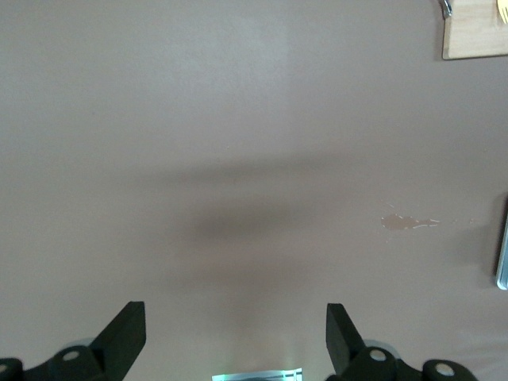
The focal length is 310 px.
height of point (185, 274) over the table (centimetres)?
0.0cm.

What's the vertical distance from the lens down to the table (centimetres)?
52.0cm.

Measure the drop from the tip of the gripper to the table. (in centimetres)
38.1cm.

